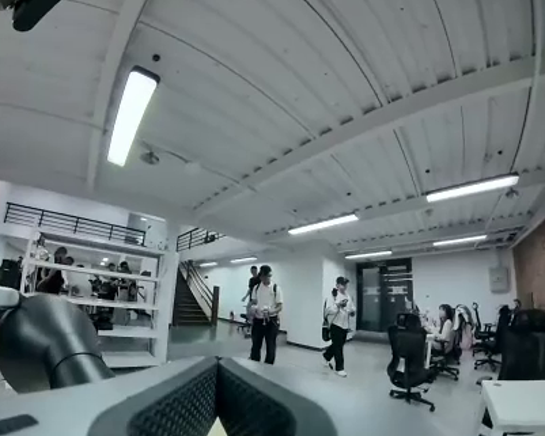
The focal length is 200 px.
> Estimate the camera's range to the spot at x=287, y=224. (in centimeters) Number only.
477.2
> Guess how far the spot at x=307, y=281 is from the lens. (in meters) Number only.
5.322
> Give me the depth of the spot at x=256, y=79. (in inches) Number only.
63.2
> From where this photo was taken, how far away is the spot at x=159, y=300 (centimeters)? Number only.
282.4
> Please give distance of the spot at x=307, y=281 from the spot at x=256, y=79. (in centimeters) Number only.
476.6
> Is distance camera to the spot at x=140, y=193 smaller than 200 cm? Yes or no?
No.
